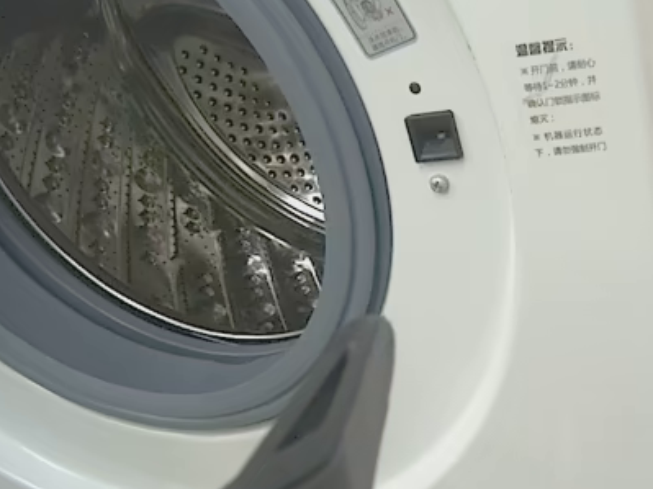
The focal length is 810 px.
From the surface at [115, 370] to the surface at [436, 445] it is 20.9 centimeters.
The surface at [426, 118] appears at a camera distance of 33.1 centimeters.
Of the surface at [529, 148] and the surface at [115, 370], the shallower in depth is the surface at [529, 148].
